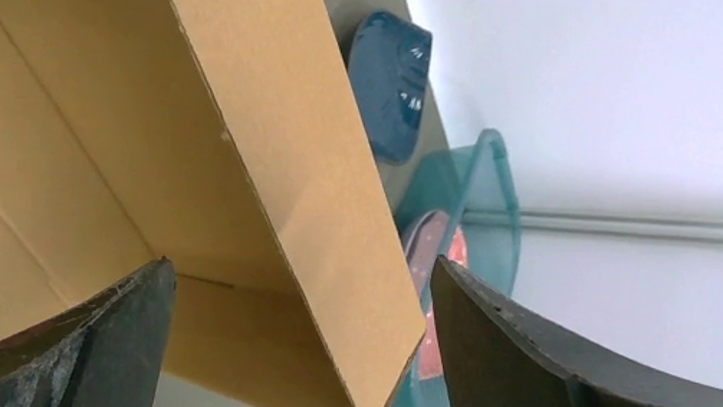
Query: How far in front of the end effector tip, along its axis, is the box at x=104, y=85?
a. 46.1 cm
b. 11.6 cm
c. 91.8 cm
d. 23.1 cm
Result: b
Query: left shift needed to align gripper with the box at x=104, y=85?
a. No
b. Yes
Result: b
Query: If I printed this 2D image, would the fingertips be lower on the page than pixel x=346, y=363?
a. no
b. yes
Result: a
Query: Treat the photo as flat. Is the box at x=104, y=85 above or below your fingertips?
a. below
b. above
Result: b
